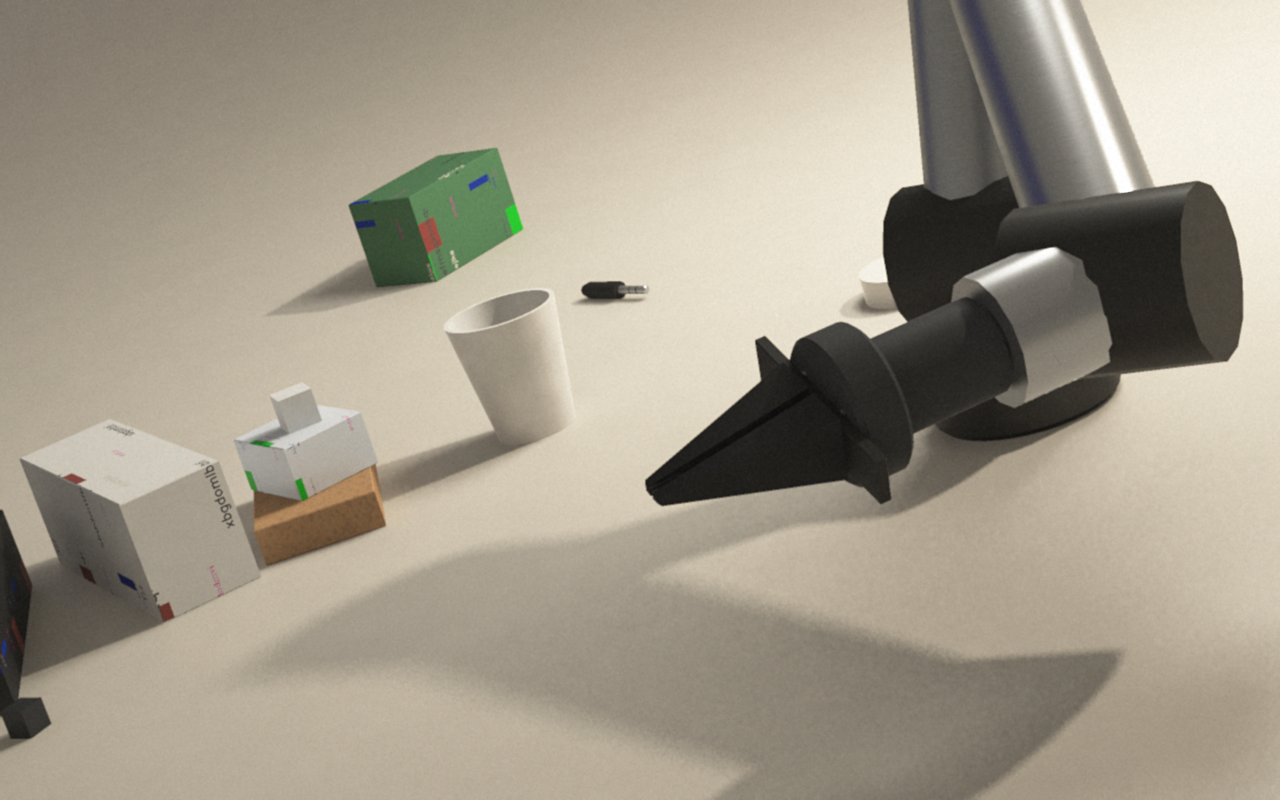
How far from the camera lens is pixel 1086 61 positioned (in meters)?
1.33

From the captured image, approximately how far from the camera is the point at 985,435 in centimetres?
151.3

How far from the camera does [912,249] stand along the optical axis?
4.938 ft

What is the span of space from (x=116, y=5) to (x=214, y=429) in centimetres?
307.7

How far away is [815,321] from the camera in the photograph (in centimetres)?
182.9

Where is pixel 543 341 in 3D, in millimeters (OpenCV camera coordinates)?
(-61, -37, 1746)

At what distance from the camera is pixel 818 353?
3.895ft

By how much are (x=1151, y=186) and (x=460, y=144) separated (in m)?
1.57

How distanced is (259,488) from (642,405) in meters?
0.25

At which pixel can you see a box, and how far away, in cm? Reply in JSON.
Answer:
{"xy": [141, 518], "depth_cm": 162.8}

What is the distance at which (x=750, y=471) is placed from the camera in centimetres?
118.1

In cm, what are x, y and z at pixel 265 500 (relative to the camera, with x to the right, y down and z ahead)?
(-23.7, 6.4, 173.3)

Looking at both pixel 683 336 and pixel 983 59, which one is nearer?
pixel 983 59

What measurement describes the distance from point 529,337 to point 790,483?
57.0cm

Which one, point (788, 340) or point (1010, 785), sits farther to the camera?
point (788, 340)

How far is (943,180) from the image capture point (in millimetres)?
1509

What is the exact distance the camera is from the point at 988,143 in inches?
59.07
